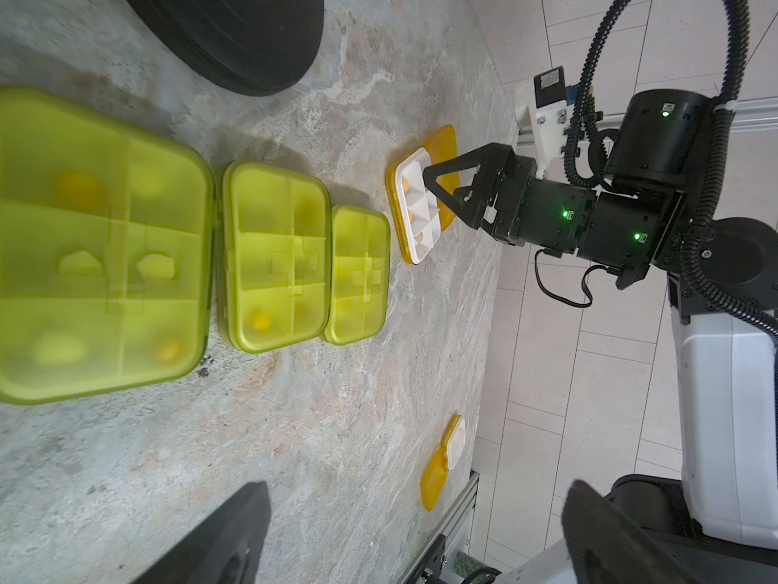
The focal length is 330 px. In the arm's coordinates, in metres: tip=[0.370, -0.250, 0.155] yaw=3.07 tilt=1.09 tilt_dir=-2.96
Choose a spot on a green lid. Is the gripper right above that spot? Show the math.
Green lid: pixel (90, 242)
Spot straight below the gripper: (164, 384)
Error right in the picture ≈ -0.022 m
Error up in the picture ≈ 0.066 m
Picture right, in the arm's axes = (cos(yaw), sin(yaw)) = (cos(3.07), sin(3.07)) = (-0.997, 0.072)
Picture up, in the arm's axes = (-sin(yaw), cos(yaw)) = (-0.072, -0.997)
Move = error right × picture right + error up × picture up = -0.022 × (-0.997, 0.072) + 0.066 × (-0.072, -0.997) = (0.017, -0.067) m
Target = tip + move = (0.370, -0.250) + (0.017, -0.067) = (0.387, -0.317) m
Distance to move = √(0.017² + (-0.067)²) = 0.069 m
Lined up (within 0.02 m)? 0.069 ≥ 0.02, so no
